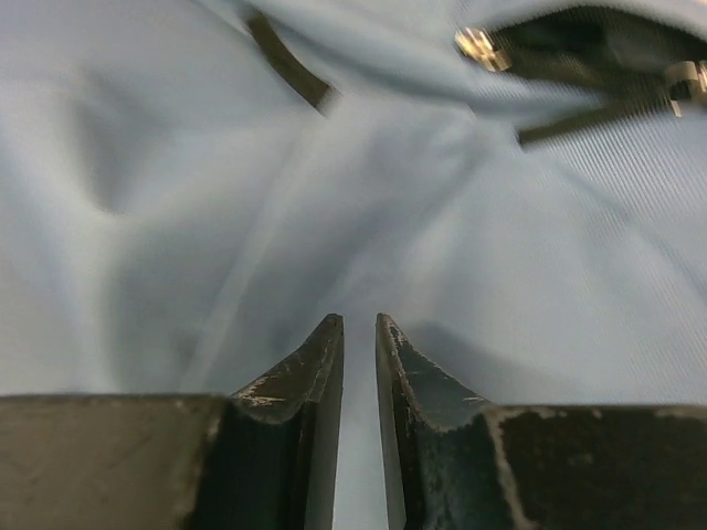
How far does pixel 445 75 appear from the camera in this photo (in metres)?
0.15

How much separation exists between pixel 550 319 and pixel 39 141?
0.658 ft

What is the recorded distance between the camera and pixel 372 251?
0.17 meters

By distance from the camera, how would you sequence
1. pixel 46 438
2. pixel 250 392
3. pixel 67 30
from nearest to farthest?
pixel 46 438, pixel 250 392, pixel 67 30

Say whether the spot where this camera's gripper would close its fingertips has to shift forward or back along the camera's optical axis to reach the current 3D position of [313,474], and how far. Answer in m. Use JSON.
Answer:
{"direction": "back", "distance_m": 0.085}

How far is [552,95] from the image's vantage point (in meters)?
0.15

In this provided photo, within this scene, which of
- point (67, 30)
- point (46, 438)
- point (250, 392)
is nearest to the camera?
point (46, 438)

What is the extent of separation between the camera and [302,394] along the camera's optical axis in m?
0.08

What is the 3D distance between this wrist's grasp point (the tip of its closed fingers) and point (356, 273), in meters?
0.03

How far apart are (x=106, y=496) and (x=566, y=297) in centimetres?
15.7

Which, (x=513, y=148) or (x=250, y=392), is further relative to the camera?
(x=513, y=148)

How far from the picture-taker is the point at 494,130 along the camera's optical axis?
0.16 metres

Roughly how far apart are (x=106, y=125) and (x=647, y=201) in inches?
7.73

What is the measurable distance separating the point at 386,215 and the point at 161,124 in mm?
93

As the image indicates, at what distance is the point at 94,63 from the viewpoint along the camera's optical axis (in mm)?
159

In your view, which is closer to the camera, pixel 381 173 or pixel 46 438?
pixel 46 438

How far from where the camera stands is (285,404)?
7.4 centimetres

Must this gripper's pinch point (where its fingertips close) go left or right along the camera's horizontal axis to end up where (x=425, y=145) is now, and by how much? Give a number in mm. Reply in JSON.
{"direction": "right", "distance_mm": 25}

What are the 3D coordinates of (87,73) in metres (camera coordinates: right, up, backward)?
(-0.102, 0.074, -0.159)

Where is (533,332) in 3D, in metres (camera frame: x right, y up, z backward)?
(0.062, -0.022, -0.158)

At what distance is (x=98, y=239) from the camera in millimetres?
163

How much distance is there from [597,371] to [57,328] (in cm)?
20.7

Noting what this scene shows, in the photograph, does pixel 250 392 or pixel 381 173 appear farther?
pixel 381 173

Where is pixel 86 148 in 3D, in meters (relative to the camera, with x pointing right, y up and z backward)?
(-0.104, 0.046, -0.162)

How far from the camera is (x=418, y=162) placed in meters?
0.16

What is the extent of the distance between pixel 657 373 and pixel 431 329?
8.1 centimetres

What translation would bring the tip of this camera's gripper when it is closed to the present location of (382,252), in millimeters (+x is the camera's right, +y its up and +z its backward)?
(9, 25, -16)
